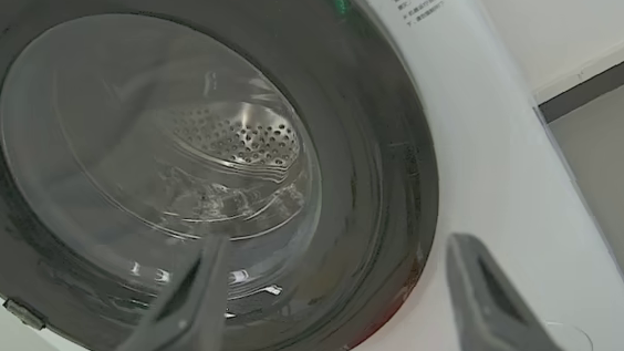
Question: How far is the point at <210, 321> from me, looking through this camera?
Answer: 9.8 cm

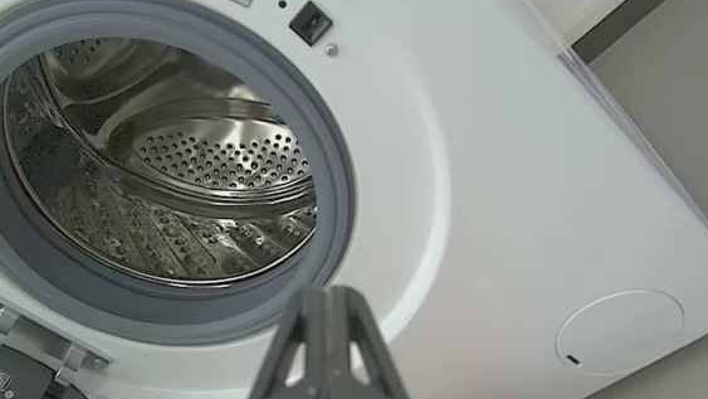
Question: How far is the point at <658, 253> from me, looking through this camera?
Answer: 52.9 cm

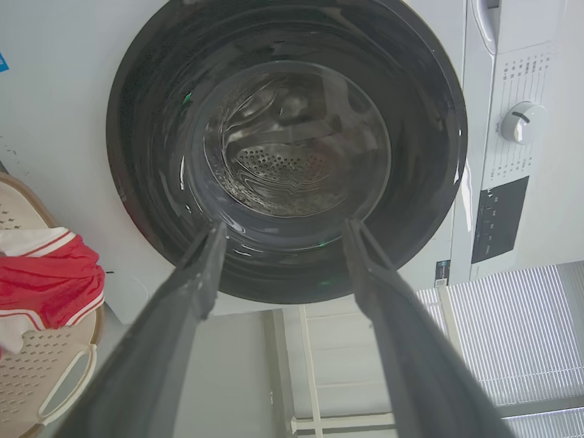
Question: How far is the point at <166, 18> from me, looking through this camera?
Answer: 32.0 cm

